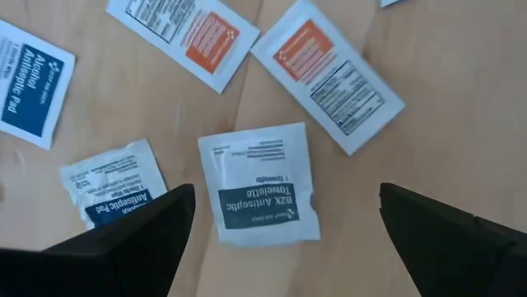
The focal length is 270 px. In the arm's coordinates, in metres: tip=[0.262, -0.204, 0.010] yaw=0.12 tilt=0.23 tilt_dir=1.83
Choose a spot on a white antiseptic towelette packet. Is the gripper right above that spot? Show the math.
White antiseptic towelette packet: at (37, 65)
Spot straight below the gripper: (288, 189)
Error right in the image ≈ -0.117 m
Error up in the image ≈ 0.057 m
Image right, in the arm's axes = (cos(yaw), sin(yaw)) = (cos(0.12), sin(0.12)) = (0.993, 0.120)
Image up, in the arm's axes = (-sin(yaw), cos(yaw)) = (-0.120, 0.993)
Move = error right × image right + error up × image up = -0.117 × (0.993, 0.120) + 0.057 × (-0.120, 0.993) = (-0.123, 0.043) m
Goal = tip + move = (0.262, -0.204) + (-0.123, 0.043) = (0.139, -0.161) m
Distance to move = √((-0.123)² + 0.043²) = 0.130 m
Lined up (within 0.02 m)? 0.130 ≥ 0.02, so no
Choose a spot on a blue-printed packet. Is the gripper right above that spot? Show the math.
Blue-printed packet: at (112, 182)
Spot straight below the gripper: (288, 189)
Error right in the image ≈ -0.086 m
Error up in the image ≈ 0.001 m
Image right, in the arm's axes = (cos(yaw), sin(yaw)) = (cos(0.12), sin(0.12)) = (0.993, 0.120)
Image up, in the arm's axes = (-sin(yaw), cos(yaw)) = (-0.120, 0.993)
Move = error right × image right + error up × image up = -0.086 × (0.993, 0.120) + 0.001 × (-0.120, 0.993) = (-0.086, -0.009) m
Goal = tip + move = (0.262, -0.204) + (-0.086, -0.009) = (0.176, -0.213) m
Distance to move = √((-0.086)² + (-0.009)²) = 0.086 m
Lined up (within 0.02 m)? 0.086 ≥ 0.02, so no
